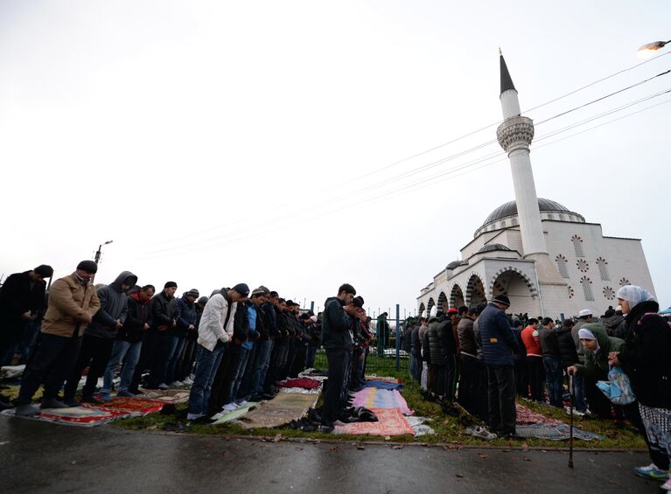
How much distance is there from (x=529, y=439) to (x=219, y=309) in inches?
192

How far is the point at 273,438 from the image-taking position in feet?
13.0

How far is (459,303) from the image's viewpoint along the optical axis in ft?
108

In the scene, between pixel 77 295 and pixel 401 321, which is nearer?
pixel 77 295

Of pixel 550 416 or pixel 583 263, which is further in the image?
pixel 583 263

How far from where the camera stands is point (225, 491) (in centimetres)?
260

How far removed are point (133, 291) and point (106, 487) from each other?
4651mm

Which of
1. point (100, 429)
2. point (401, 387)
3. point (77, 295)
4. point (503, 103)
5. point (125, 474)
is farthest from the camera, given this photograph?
point (503, 103)

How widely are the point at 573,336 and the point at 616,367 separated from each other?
12.4 ft

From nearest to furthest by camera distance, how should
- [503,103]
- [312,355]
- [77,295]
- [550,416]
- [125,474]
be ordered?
[125,474] → [77,295] → [550,416] → [312,355] → [503,103]

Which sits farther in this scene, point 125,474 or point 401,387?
point 401,387

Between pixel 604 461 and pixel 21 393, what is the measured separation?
24.5 feet

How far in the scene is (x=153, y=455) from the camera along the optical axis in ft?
10.7

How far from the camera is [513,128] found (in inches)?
1136

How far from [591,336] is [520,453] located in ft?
6.23

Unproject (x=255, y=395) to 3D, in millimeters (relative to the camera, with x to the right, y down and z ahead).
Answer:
(-1645, 3072, 6523)

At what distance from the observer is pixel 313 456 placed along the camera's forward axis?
3453mm

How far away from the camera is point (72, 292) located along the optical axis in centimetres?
462

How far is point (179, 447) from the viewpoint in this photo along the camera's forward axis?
3.54 metres

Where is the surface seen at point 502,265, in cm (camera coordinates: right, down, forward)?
(1452, 160, 2744)

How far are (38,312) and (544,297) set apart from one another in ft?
106

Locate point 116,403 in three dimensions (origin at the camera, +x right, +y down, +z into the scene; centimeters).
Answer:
(-372, 266, 537)

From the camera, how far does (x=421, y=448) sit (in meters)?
3.93
